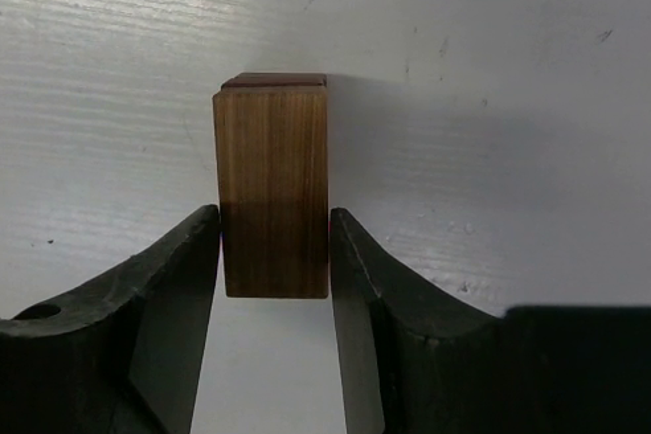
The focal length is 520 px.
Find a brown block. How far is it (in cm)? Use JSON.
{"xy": [270, 117], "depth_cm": 13.3}
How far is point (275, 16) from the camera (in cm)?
17.2
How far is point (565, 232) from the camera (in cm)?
18.4
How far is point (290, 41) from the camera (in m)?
0.17
